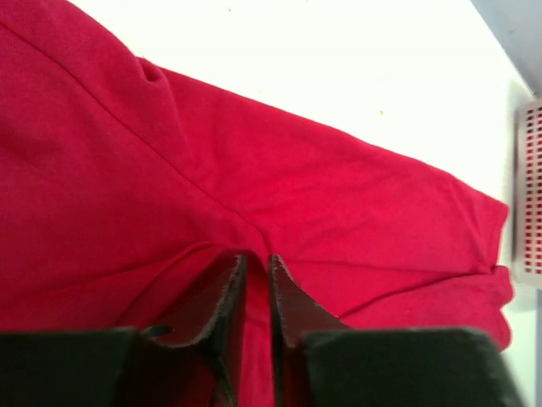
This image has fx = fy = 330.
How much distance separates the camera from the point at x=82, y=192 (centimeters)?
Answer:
12.8 cm from the camera.
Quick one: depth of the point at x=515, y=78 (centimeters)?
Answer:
It's about 52.0 cm away.
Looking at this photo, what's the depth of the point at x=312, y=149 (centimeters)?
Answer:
Looks like 21.0 cm.
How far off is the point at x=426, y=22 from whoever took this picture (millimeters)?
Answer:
The point at x=426, y=22 sits about 325 mm away.
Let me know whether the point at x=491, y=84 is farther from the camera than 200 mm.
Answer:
yes
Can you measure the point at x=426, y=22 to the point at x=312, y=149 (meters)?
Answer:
0.225 m
